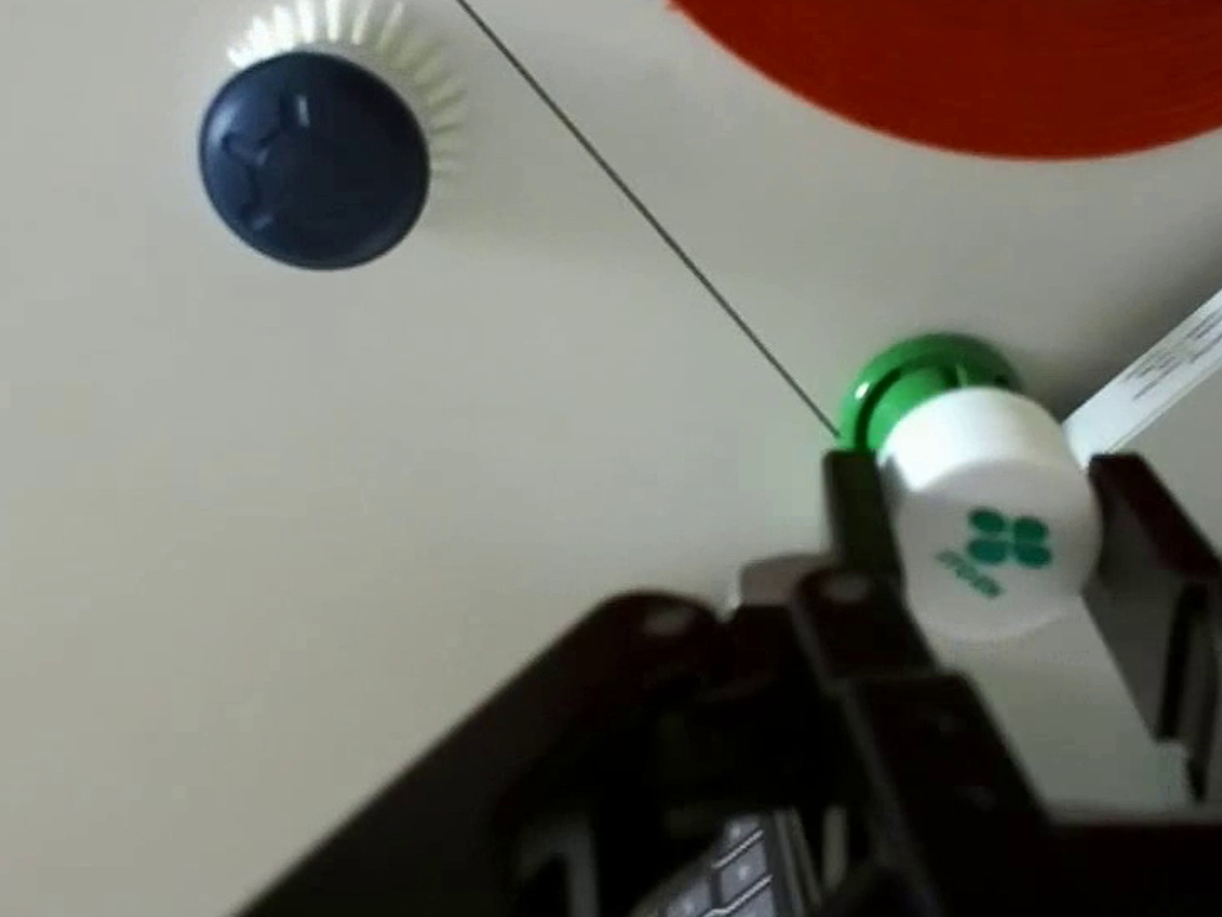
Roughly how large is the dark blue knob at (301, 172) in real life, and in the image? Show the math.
Real size ≈ 5.6 cm
Opposite edges: (239, 235), (388, 86)
Size in pixels = sqrt((388 - 239)^2 + (235 - 86)^2) = 211 px
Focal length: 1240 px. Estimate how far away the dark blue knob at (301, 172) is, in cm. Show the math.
Distance from the camera = focal length * real size / size in pixels = 1240 * 5.6 / 211 = 32.9 cm
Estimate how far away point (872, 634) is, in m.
0.119
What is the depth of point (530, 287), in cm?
42.3
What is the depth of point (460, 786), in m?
0.097
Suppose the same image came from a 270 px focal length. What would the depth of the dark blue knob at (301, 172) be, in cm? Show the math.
Distance from the camera = focal length * real size / size in pixels = 270 * 5.6 / 211 = 7.2 cm
